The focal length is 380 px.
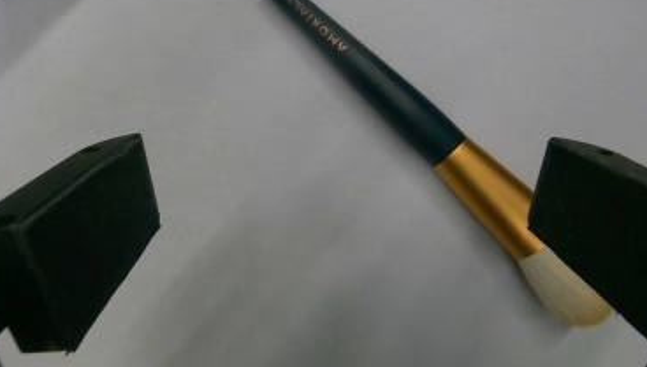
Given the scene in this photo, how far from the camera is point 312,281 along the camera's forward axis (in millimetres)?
147

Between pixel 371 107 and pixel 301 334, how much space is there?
0.093m

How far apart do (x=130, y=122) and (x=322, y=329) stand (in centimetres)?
11.1

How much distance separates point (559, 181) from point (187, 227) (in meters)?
0.124

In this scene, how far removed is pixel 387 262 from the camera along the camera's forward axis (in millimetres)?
148

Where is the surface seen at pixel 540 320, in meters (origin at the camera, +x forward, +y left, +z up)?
(0.148, -0.085, -0.054)

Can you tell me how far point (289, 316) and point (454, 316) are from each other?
6.4cm

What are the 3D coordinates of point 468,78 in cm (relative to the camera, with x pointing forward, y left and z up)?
(15.7, -6.0, 4.4)

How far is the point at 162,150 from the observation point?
150 mm

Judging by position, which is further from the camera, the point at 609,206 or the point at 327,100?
the point at 327,100

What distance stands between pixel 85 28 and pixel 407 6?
5.25 inches

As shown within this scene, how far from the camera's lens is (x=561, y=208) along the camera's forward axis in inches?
3.15

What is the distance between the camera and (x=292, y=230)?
14.8 centimetres

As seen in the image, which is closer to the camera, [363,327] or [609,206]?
[609,206]

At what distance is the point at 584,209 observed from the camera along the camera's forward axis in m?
0.074

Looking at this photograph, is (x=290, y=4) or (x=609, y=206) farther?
(x=290, y=4)

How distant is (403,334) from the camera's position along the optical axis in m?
0.146

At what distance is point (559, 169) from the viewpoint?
8.0 centimetres

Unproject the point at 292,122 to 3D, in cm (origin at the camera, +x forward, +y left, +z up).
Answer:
(15.3, 1.2, 2.5)

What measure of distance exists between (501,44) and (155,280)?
0.169m

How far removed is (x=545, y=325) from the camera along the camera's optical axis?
148 mm
